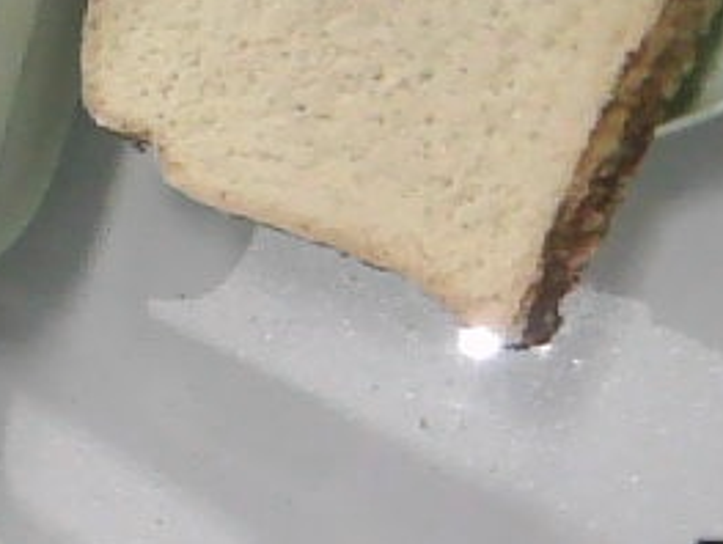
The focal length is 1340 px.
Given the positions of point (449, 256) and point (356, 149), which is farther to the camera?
point (356, 149)

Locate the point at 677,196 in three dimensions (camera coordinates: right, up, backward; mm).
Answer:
(58, 14, -248)

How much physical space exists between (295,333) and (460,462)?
0.053 meters

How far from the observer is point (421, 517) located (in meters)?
0.274

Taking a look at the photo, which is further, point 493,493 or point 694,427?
point 493,493

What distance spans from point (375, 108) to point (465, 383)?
61mm

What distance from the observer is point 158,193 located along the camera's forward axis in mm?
334

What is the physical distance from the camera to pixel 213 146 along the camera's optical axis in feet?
0.880

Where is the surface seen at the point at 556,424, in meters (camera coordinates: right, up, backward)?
(0.037, -0.029, -0.258)

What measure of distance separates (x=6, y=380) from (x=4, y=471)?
2.4cm

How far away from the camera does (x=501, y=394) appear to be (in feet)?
0.873

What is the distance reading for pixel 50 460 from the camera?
350 mm

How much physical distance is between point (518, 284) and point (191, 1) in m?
0.108

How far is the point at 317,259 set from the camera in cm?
30.0

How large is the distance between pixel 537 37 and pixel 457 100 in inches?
0.68

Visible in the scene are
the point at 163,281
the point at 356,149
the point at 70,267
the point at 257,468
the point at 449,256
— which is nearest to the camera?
the point at 449,256

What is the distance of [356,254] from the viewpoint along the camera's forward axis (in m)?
0.240

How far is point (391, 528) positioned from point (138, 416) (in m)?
0.082

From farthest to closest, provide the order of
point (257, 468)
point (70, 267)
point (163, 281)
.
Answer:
point (70, 267) > point (163, 281) > point (257, 468)

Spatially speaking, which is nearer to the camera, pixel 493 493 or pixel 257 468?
pixel 493 493

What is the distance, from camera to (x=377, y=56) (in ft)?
0.822

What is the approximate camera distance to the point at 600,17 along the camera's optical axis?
0.222 m

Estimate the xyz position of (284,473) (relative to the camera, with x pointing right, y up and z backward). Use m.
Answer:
(-0.017, -0.045, -0.299)
